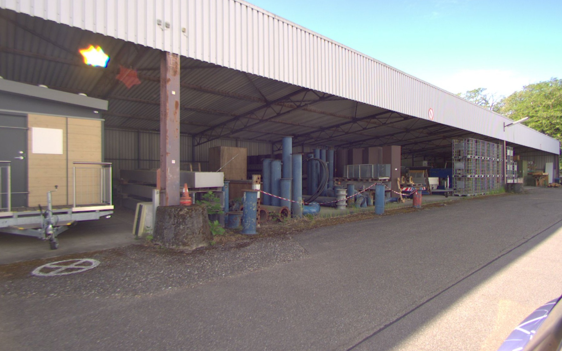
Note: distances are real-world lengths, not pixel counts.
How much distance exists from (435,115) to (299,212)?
10111 millimetres

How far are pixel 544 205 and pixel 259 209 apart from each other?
14.0 m

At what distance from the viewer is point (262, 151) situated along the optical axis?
26.7 metres

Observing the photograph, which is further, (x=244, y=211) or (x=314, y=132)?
(x=314, y=132)

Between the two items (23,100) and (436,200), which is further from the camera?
(436,200)

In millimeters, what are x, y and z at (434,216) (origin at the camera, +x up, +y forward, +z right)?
(-1263, 10217, 4891)

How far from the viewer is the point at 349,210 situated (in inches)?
424

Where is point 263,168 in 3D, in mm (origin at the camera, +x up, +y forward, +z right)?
(205, 10175, -566)

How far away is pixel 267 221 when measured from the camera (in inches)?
345

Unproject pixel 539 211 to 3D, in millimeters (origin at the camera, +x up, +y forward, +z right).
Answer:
(-1293, 12266, 9827)

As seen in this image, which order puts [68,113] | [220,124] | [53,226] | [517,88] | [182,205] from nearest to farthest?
[53,226] < [182,205] < [68,113] < [220,124] < [517,88]

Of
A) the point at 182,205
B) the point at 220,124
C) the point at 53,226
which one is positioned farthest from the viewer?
the point at 220,124

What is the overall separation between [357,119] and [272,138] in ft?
26.6

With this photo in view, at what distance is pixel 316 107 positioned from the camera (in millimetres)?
18334

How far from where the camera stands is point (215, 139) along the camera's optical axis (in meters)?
23.7

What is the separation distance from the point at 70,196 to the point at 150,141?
14.0 m

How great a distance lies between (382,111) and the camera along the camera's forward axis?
64.5ft

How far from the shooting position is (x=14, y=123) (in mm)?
6503

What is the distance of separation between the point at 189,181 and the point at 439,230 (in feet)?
20.6

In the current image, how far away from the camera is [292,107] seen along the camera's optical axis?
17.9 meters

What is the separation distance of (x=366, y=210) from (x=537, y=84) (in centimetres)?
5887

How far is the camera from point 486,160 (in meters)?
20.9

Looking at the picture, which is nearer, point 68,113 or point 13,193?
point 13,193
